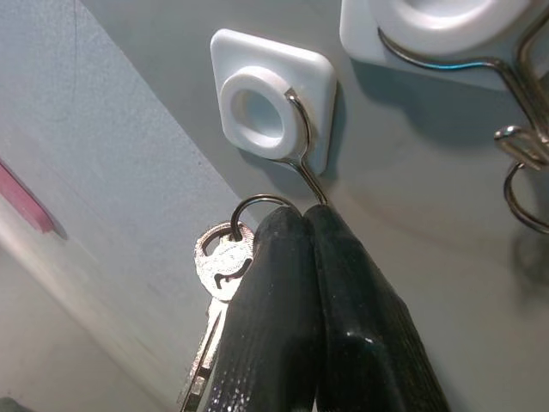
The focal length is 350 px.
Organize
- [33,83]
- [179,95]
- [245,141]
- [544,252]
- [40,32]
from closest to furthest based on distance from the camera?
[544,252], [245,141], [179,95], [40,32], [33,83]

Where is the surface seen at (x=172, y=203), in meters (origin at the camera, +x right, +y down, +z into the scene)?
(-0.062, -0.002, 0.211)

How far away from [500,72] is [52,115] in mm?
270

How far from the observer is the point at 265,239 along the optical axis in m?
0.082

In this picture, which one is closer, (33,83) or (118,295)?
(33,83)

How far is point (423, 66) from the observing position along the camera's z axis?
69 mm

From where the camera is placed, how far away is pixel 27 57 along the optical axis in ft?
0.688

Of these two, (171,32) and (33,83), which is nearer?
(171,32)

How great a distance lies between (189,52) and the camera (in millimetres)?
119

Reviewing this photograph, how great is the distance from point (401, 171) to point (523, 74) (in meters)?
0.039

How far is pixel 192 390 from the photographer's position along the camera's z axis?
0.079 m

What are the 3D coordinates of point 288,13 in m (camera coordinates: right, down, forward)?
(0.003, -0.048, 0.086)

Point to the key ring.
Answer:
(257, 210)

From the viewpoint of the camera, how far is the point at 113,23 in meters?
0.140

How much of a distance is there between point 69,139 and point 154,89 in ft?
0.458

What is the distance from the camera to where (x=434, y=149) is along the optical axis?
0.280ft

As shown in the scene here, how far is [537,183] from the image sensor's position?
7.6 centimetres

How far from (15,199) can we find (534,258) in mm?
534
